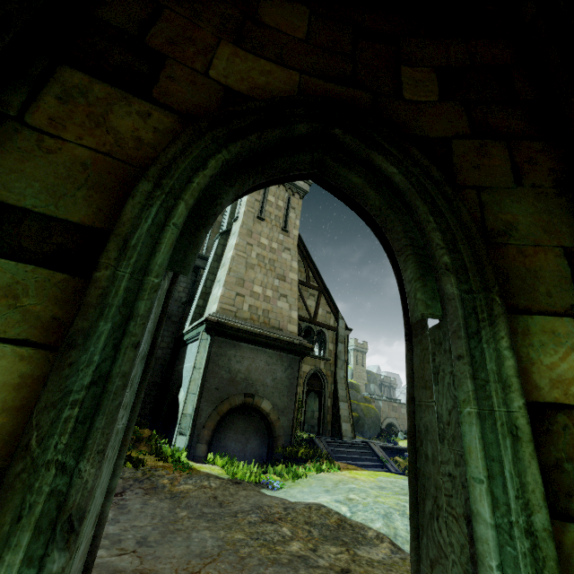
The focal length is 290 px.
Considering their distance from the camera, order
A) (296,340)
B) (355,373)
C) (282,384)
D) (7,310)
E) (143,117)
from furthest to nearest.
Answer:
(355,373)
(296,340)
(282,384)
(143,117)
(7,310)

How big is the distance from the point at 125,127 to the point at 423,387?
208 centimetres

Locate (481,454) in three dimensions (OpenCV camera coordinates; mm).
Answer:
(779, 671, 1151)

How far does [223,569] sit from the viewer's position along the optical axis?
13.2ft

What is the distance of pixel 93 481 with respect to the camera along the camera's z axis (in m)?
0.91

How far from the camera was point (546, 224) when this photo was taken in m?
1.57

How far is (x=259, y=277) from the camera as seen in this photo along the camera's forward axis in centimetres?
1423

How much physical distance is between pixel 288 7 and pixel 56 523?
3.29 m

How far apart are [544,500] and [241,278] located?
42.7 ft

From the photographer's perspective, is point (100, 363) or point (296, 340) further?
point (296, 340)

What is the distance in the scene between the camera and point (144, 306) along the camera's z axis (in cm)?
113

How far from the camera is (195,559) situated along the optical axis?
422 cm

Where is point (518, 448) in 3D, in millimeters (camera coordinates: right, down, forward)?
(907, 633, 1123)

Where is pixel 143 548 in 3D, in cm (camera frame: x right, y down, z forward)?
(-217, 396, 434)

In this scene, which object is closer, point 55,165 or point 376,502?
point 55,165

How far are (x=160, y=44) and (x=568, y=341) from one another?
259cm

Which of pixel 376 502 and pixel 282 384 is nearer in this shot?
pixel 376 502

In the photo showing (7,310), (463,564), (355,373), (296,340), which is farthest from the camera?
(355,373)

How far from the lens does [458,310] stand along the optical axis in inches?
55.2

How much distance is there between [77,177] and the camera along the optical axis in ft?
3.94

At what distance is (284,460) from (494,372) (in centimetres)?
1219

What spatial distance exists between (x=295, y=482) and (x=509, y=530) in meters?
9.56

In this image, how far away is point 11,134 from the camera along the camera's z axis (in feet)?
3.75
